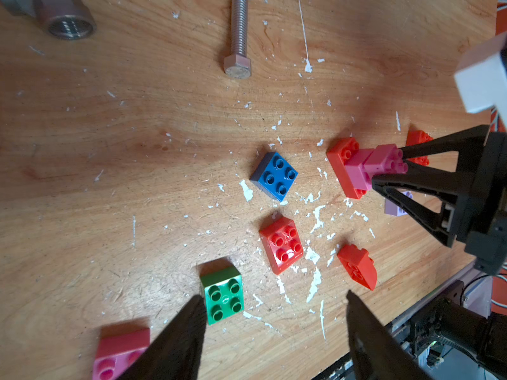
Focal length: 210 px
**Question:** If the image were flipped horizontally, which would be further left, the metal nut seen at (67, 24) or the green brick seen at (223, 295)?
**Answer:** The green brick.

**Question:** Cropping steadily from the right border, which object starts losing pixels first: the green brick seen at (223, 295) or the metal nut seen at (67, 24)?
**Answer:** The green brick.

**Question:** With y growing downward, would a filter keeping objects whose y is greater than the y of the metal nut seen at (67, 24) keep the green brick seen at (223, 295)?
**Answer:** Yes.

**Question:** In a coordinate system for this image where y increases upward, would the green brick seen at (223, 295) get a lower y value than the metal nut seen at (67, 24)?
**Answer:** Yes.

